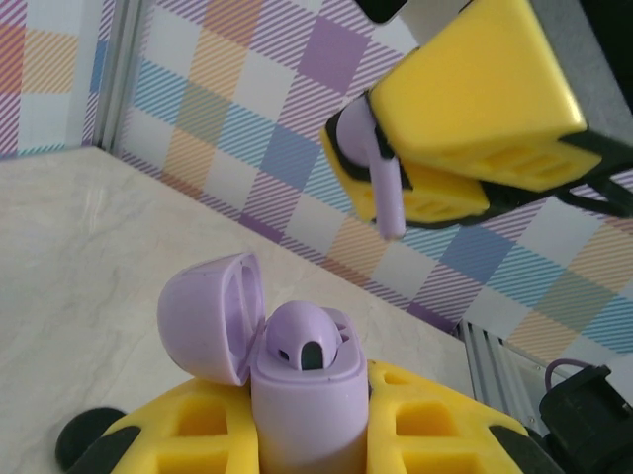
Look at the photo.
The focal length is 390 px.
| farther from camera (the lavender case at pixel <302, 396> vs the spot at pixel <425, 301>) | The spot at pixel <425, 301>. |
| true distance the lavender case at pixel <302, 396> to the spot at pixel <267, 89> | 651 mm. |
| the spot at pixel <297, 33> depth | 604 mm. |
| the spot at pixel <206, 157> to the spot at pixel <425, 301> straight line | 476 mm. |
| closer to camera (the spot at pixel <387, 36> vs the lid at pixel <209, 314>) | The lid at pixel <209, 314>. |
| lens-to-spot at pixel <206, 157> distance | 711 mm. |
